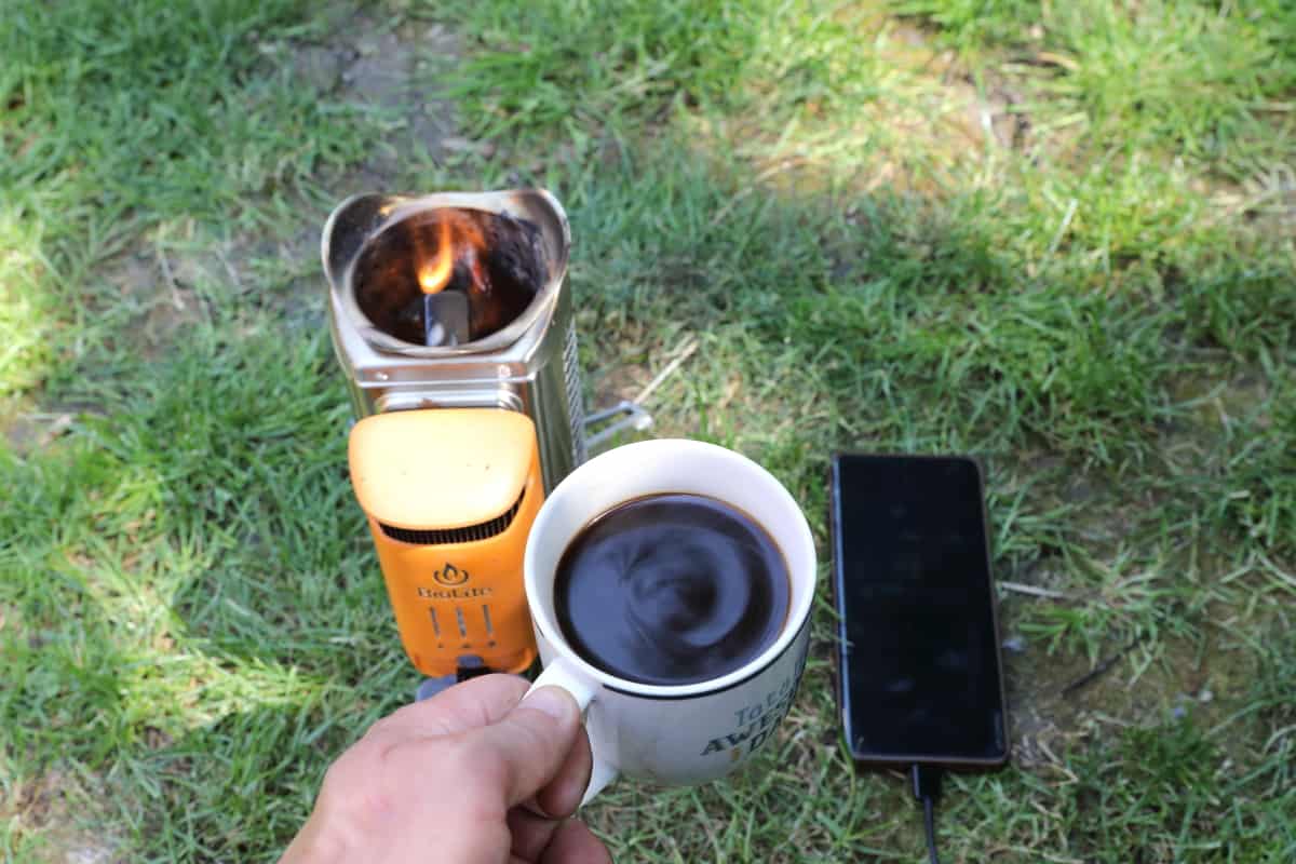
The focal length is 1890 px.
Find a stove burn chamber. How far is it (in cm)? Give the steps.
Pixel: (477, 363)
Opposite edges: (324, 228), (583, 413)
Apparent size = √((583 - 324)² + (413 - 228)²) = 318 px
Real size ≈ 12.5 cm
Depth = focal length × real size / apparent size = 1890 × 12.5 / 318 = 74.3 cm
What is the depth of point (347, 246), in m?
0.762
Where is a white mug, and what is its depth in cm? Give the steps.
Pixel: (682, 709)
Opposite edges: (661, 440), (682, 784)
Apparent size = √((682 - 661)² + (784 - 440)²) = 345 px
Real size ≈ 12.2 cm
Depth = focal length × real size / apparent size = 1890 × 12.2 / 345 = 66.8 cm
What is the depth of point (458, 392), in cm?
73.7
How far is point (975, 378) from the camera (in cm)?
94.4
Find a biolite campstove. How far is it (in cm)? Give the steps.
Pixel: (458, 403)
Opposite edges: (446, 193), (466, 675)
Apparent size = √((466 - 446)² + (675 - 193)²) = 482 px
Real size ≈ 18.9 cm
Depth = focal length × real size / apparent size = 1890 × 18.9 / 482 = 74.1 cm
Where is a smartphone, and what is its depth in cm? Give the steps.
Pixel: (915, 611)
Opposite edges: (896, 456), (935, 765)
Apparent size = √((935 - 896)² + (765 - 456)²) = 311 px
Real size ≈ 13.9 cm
Depth = focal length × real size / apparent size = 1890 × 13.9 / 311 = 84.5 cm
